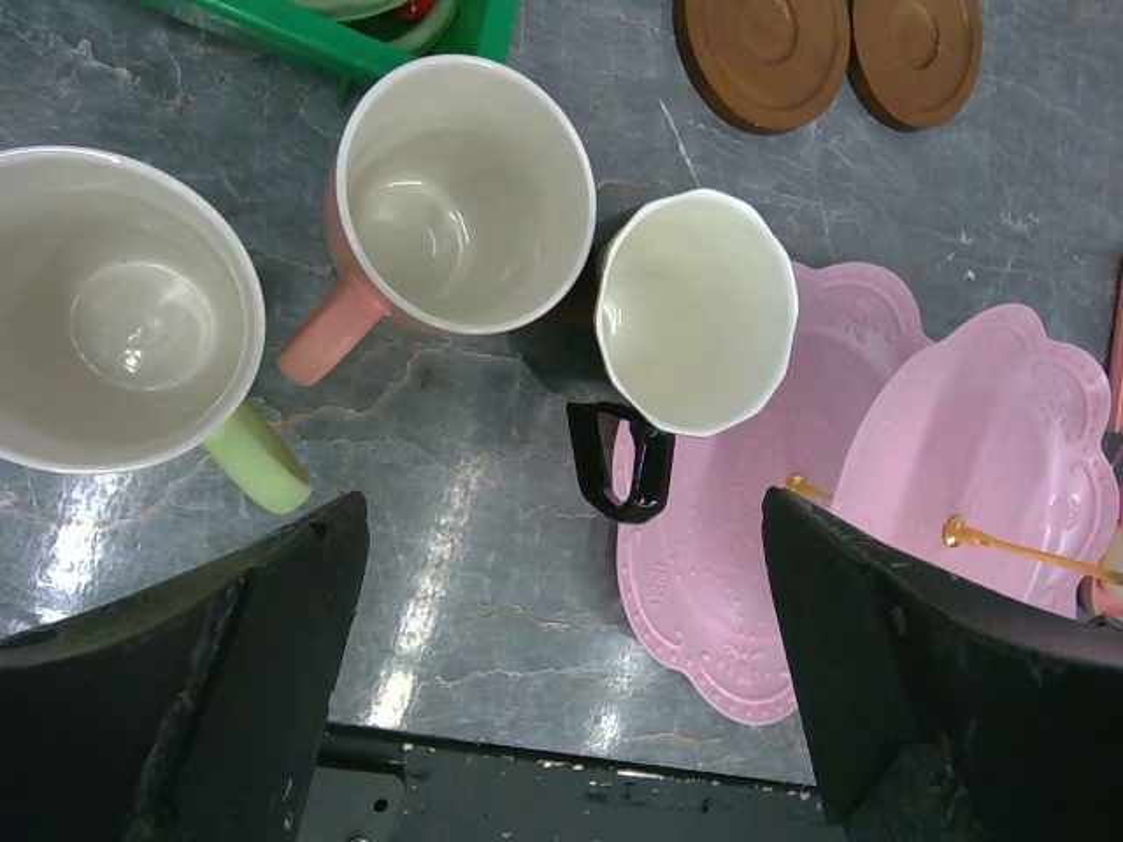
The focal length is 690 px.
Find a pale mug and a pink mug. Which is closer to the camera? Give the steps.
Pale mug: at (130, 290), depth ~ 25.3 cm
Pink mug: at (462, 202), depth ~ 29.5 cm
Compare the depths: 25.3 < 29.5
Closer: pale mug
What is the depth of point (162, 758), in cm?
7.6
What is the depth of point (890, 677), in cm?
9.0
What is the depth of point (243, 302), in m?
0.20
